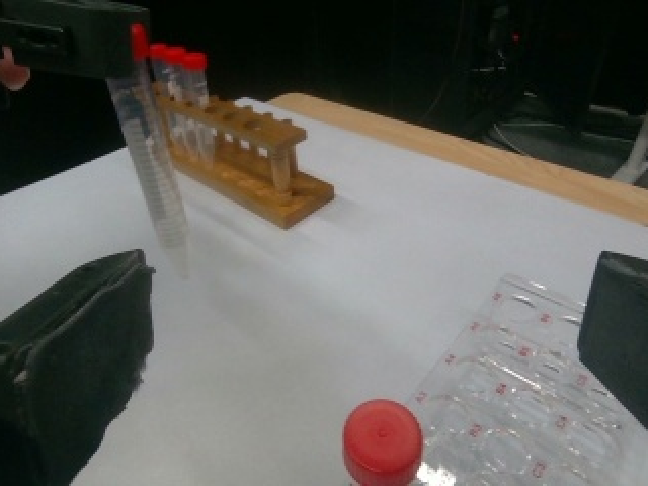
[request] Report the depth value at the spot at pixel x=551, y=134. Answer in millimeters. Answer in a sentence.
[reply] The spot at pixel x=551, y=134 sits 1818 mm from the camera.
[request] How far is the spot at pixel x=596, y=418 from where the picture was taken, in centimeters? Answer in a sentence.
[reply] The spot at pixel x=596, y=418 is at a depth of 17.3 cm.
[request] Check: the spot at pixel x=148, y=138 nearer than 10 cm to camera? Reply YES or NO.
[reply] NO
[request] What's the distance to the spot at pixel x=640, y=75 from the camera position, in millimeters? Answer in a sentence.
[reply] The spot at pixel x=640, y=75 lies at roughly 1777 mm from the camera.
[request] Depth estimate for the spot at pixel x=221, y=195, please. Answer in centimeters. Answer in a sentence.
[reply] In camera coordinates, the spot at pixel x=221, y=195 has a depth of 45.6 cm.
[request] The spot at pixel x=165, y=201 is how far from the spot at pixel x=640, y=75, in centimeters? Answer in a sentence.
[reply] Between the spot at pixel x=640, y=75 and the spot at pixel x=165, y=201, the distance is 217.9 cm.
